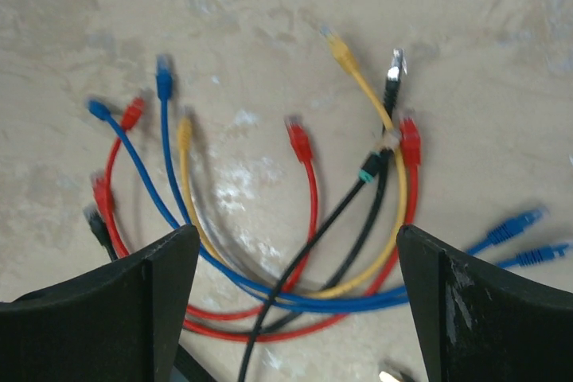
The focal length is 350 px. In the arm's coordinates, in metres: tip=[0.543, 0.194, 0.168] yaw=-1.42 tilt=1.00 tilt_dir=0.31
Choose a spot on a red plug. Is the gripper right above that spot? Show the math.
Red plug: at (298, 135)
Going straight down, the gripper lands at: (338, 255)
Gap right in the image ≈ -0.029 m
Gap up in the image ≈ 0.098 m
Image right, in the arm's axes = (cos(yaw), sin(yaw)) = (cos(-1.42), sin(-1.42)) = (0.150, -0.989)
Image up, in the arm's axes = (-sin(yaw), cos(yaw)) = (0.989, 0.150)
Move = gap right · image right + gap up · image up = -0.029 · (0.150, -0.989) + 0.098 · (0.989, 0.150) = (0.093, 0.043) m
Goal = tip + move = (0.543, 0.194) + (0.093, 0.043) = (0.636, 0.237) m
Length of the move = √(0.093² + 0.043²) = 0.102 m
Lined up (within 0.02 m)? 0.102 ≥ 0.02, so no
